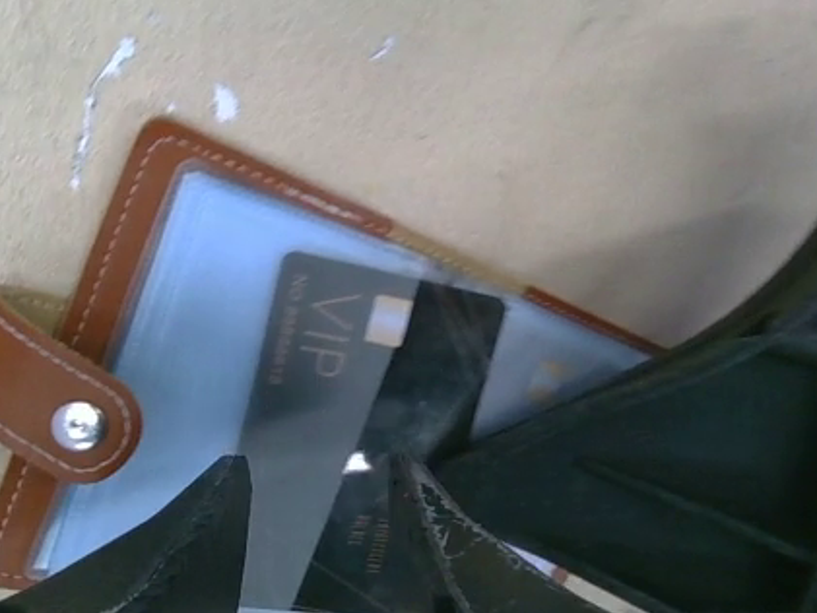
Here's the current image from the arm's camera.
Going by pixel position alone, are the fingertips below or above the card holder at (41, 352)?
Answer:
below
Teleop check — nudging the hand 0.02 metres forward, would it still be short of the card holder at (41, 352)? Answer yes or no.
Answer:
no
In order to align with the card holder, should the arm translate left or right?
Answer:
left
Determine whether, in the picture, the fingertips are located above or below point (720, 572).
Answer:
above
